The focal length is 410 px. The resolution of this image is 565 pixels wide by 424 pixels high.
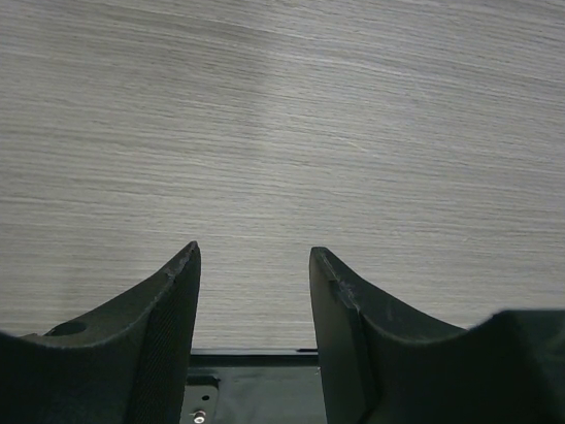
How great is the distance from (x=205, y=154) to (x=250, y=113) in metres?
0.04

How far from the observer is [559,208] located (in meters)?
0.31

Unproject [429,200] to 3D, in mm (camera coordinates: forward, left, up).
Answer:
(285, -102, 8)

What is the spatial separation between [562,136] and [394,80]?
135mm

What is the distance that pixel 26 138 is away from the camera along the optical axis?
211 millimetres

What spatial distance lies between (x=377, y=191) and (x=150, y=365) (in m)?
0.22

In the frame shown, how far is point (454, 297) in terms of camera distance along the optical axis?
0.34 m

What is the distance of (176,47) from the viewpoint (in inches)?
8.04

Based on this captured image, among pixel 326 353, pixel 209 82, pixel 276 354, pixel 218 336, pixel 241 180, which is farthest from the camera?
pixel 276 354

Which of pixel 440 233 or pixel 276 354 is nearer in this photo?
pixel 440 233

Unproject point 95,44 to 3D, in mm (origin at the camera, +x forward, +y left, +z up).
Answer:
(195, 94, 84)

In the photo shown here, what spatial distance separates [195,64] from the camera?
21.0cm

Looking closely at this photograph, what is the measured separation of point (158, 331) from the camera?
81mm

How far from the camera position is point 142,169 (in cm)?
23.3

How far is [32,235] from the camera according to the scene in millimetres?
239

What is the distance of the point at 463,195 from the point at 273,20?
178 mm

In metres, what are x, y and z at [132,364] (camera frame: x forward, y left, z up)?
(0.065, 0.024, -0.025)

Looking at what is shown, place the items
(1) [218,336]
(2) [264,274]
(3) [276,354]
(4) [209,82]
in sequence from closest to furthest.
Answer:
(4) [209,82] → (2) [264,274] → (1) [218,336] → (3) [276,354]

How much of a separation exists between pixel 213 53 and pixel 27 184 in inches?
5.10

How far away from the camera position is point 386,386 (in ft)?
0.20

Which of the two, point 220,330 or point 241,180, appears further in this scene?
point 220,330

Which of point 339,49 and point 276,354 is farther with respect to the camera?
point 276,354

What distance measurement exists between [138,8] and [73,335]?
0.18m
